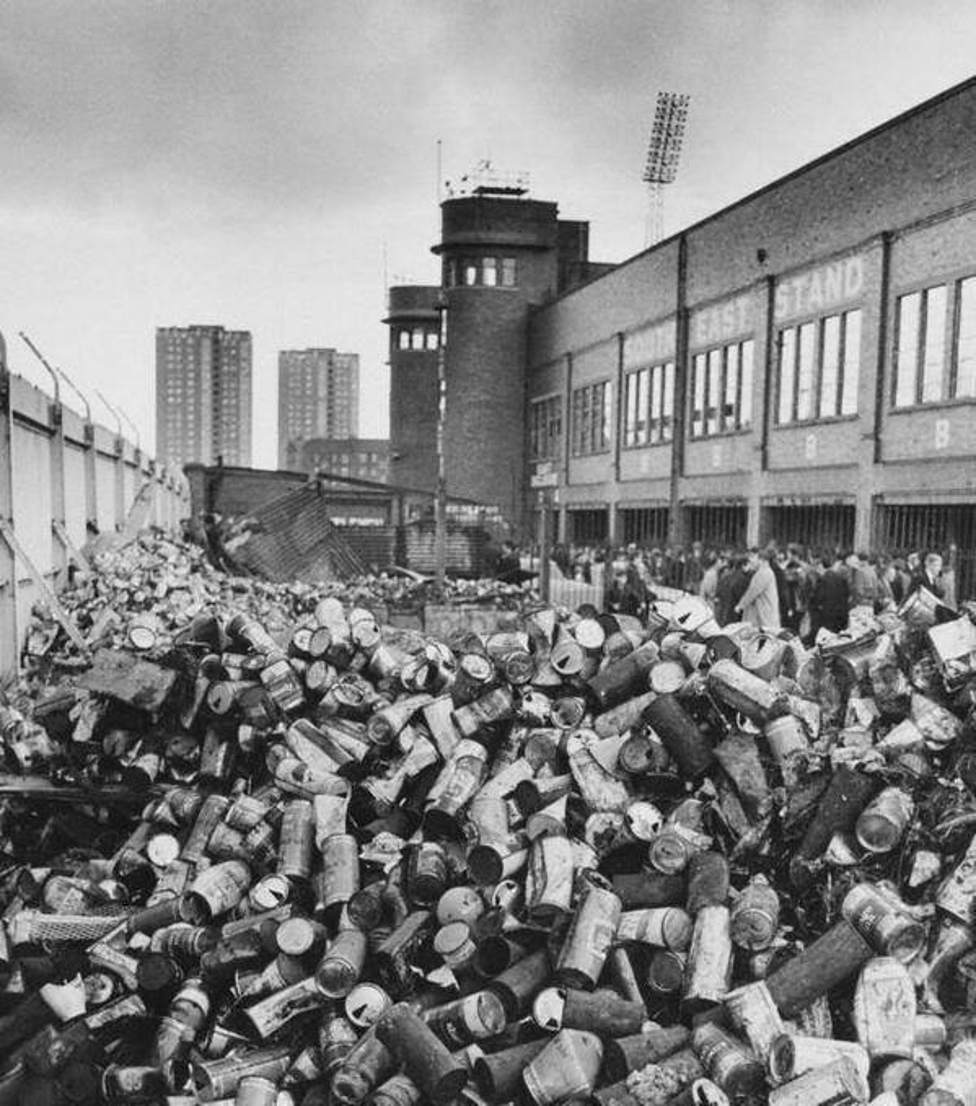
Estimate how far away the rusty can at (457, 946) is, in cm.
385.9
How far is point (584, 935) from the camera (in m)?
3.78
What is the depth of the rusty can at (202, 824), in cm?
487.1
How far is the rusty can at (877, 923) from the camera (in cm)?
365.4
